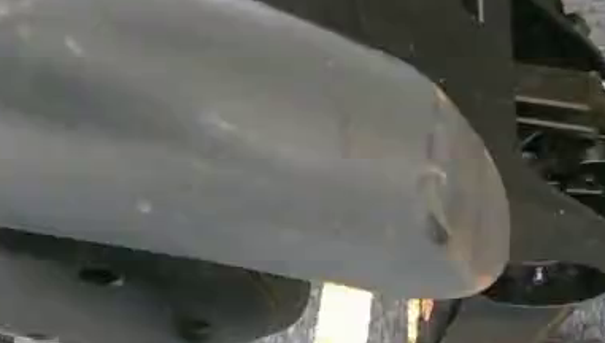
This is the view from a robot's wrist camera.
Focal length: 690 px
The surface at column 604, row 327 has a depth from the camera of 59.1 cm.
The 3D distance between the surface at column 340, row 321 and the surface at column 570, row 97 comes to 52.8 cm.
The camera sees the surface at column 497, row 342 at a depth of 35.3 cm.
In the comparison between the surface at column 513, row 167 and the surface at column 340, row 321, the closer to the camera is the surface at column 513, row 167.
